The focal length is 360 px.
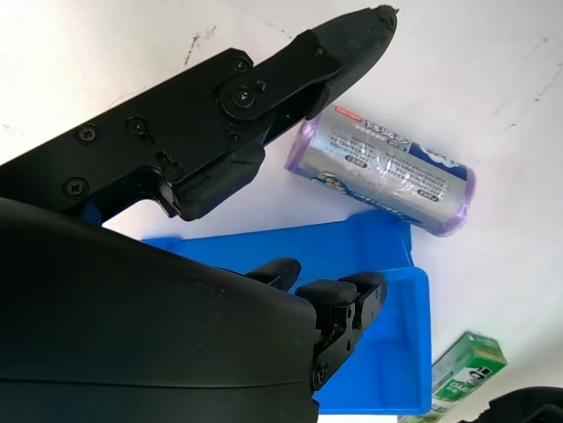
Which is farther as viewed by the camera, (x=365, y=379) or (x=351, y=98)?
(x=365, y=379)

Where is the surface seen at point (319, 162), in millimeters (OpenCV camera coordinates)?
(23, -30, 216)

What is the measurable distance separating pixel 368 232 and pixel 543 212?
13.0 centimetres

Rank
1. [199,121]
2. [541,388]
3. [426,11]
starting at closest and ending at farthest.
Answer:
[199,121], [426,11], [541,388]

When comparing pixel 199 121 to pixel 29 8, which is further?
pixel 29 8

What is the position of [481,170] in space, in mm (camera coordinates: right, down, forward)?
(142, -29, 249)

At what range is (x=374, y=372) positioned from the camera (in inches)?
13.15

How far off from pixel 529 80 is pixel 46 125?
1.106 ft

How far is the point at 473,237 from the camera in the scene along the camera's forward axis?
0.915 ft

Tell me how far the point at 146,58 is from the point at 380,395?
1.075 feet

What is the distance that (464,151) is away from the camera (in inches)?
9.57

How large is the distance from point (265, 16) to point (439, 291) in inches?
10.25

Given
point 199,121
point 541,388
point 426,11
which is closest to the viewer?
point 199,121

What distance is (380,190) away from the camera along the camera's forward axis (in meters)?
0.22

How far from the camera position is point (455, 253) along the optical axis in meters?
0.29

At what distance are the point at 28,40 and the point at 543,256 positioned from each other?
1.336ft

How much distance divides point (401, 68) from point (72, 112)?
23.4 centimetres

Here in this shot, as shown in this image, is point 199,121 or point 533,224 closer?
point 199,121

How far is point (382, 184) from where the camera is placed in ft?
0.72

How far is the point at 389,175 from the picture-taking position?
0.22 m

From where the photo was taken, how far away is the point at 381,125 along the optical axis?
241mm

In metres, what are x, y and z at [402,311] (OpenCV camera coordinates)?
(0.112, 0.093, 0.328)

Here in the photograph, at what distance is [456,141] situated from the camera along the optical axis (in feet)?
0.79
